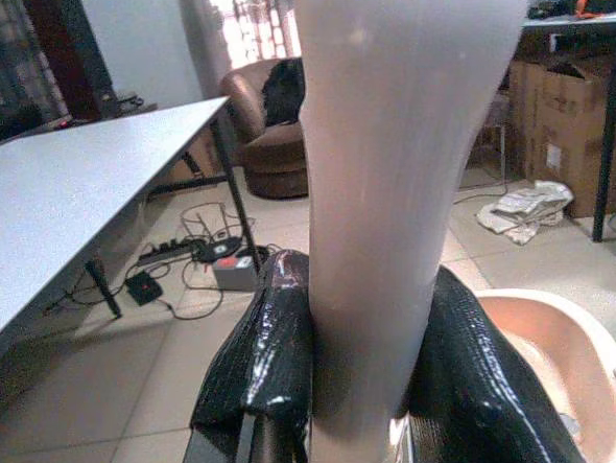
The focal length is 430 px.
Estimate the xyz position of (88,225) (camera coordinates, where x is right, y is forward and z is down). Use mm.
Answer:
(-262, 512, -7)

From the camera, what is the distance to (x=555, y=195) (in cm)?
136.2

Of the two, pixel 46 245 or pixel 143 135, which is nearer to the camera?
pixel 46 245

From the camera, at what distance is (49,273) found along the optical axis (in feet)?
1.39

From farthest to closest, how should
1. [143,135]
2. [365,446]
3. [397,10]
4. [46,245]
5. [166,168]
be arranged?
1. [143,135]
2. [166,168]
3. [46,245]
4. [365,446]
5. [397,10]

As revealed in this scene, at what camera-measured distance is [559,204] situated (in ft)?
4.45

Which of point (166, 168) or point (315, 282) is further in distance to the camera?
point (166, 168)

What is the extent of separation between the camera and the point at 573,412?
485mm

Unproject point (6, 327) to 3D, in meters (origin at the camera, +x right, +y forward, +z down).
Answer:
(-0.251, 0.358, 0.080)

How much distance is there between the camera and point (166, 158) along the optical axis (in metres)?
0.71

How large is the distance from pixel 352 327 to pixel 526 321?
57.0 centimetres

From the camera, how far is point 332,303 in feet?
0.21

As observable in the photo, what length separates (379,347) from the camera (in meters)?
0.07

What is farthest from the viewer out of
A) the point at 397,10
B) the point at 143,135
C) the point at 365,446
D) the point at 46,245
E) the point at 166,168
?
the point at 143,135

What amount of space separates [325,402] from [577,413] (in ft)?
1.78

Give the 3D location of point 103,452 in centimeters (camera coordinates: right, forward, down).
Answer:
(-46.0, 95.7, 49.7)

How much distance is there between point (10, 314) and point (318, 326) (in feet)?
1.30

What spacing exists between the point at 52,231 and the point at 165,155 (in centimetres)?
25.9

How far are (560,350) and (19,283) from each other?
2.009 feet

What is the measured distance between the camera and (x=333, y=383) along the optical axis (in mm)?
71

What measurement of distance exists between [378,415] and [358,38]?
0.209 ft

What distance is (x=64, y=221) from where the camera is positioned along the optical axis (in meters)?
0.54
